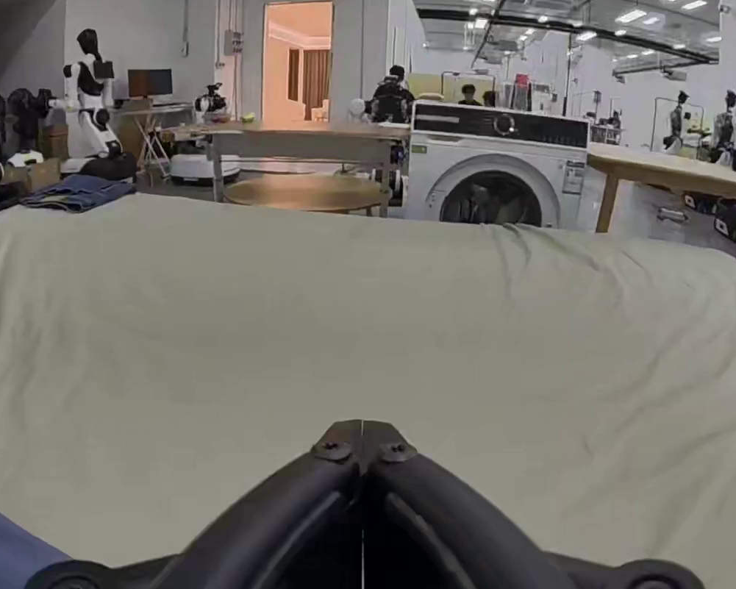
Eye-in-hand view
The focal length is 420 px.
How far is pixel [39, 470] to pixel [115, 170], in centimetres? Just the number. 372.2
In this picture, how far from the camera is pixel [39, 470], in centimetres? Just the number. 25.7
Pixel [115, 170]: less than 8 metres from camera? Yes
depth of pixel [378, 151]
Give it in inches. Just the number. 59.0
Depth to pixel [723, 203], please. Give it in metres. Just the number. 3.127
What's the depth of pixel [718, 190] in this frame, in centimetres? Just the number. 109.4
